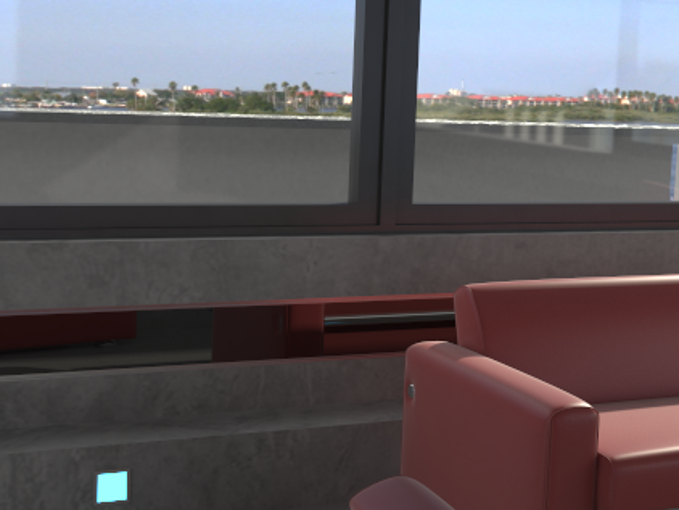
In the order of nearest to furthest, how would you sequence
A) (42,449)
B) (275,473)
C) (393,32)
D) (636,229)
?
(42,449) < (275,473) < (393,32) < (636,229)

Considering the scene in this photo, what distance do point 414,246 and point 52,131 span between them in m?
1.46

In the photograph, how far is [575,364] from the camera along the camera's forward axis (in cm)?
509

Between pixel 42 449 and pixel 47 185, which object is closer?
pixel 42 449

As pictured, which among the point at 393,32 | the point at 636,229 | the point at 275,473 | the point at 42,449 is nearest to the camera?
the point at 42,449

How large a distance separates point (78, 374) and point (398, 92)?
5.39 ft

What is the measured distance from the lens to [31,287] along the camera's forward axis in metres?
5.20

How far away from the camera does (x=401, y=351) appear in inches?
228

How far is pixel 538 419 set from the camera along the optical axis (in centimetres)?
425

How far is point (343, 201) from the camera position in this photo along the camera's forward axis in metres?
5.77

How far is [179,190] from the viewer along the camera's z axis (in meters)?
5.51

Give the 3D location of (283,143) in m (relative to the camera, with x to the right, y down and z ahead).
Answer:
(-0.21, -0.44, 5.64)

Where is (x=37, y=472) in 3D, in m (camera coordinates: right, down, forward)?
(-1.00, 0.73, 4.98)

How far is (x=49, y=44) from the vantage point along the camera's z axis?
5249 mm

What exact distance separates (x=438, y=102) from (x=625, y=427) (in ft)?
6.00

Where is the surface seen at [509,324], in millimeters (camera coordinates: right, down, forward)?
(600, 245, 5024)

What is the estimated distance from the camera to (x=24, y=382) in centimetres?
524

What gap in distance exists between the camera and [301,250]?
5572 mm

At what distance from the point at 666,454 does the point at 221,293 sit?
191cm

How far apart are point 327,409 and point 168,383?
0.63 meters

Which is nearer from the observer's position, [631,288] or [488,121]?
[631,288]

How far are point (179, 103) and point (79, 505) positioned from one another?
1.51 meters

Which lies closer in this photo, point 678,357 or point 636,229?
point 678,357
